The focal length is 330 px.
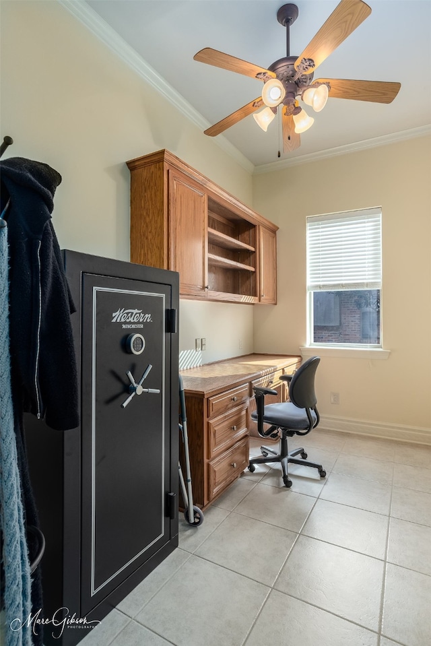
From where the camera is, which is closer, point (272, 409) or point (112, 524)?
point (112, 524)

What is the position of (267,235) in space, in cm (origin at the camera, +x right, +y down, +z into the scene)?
(62, -105, 391)

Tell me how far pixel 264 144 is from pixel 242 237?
103 centimetres

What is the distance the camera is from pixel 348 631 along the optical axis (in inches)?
53.2

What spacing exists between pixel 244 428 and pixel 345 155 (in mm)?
3223

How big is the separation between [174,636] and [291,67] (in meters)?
2.86

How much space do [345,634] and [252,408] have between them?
5.90 ft

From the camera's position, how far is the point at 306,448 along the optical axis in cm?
324

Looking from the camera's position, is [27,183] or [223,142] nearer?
[27,183]

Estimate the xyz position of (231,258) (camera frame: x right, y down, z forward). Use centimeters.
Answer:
(18, -74, 374)

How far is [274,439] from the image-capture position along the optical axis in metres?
3.41

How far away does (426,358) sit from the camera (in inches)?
133

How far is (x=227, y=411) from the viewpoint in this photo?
7.68 feet

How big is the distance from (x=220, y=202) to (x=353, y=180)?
176cm

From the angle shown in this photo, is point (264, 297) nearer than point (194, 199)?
No

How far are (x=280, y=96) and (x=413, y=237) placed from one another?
237cm

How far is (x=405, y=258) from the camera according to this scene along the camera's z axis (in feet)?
11.4

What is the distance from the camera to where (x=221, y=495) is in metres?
2.38

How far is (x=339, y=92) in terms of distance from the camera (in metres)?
1.98

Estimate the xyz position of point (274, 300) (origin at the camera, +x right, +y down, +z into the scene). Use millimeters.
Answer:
(739, -287, 4090)

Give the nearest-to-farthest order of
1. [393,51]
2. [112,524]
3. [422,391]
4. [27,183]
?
[27,183] → [112,524] → [393,51] → [422,391]

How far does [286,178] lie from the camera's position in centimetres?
407

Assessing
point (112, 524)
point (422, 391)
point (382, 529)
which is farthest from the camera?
point (422, 391)
